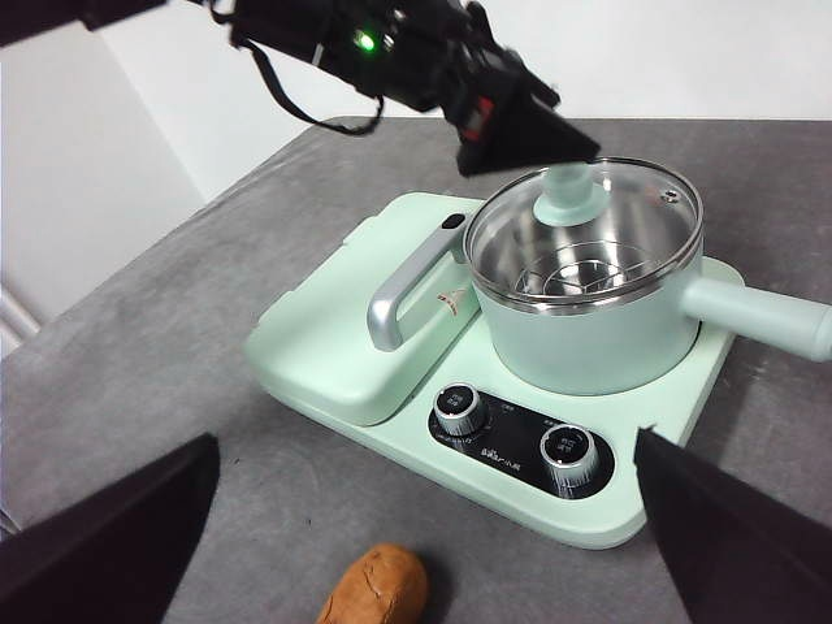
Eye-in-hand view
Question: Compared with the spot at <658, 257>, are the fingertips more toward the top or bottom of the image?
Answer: Bottom

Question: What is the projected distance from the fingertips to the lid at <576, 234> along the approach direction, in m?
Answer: About 0.282 m

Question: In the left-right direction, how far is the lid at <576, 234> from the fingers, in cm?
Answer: Right: 10.0 cm

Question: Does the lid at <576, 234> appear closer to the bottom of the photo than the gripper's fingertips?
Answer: No

